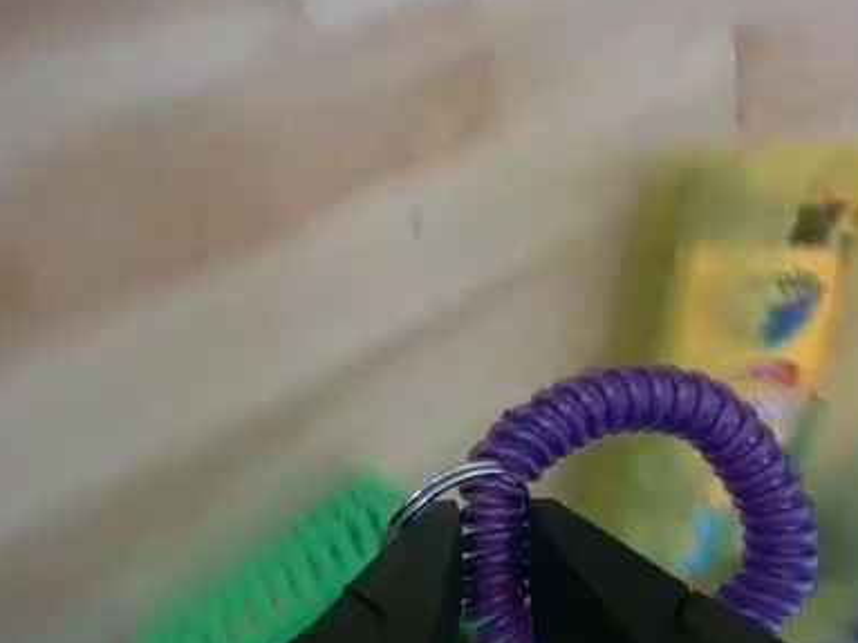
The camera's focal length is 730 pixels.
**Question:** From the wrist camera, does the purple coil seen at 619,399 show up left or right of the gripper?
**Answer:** Right

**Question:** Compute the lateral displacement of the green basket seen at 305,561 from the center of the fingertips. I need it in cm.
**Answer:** Left by 4.7 cm

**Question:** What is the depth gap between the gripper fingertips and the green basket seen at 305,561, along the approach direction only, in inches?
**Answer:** Approximately 3.4 in

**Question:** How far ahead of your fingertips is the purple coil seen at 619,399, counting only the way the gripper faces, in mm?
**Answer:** Approximately 7 mm

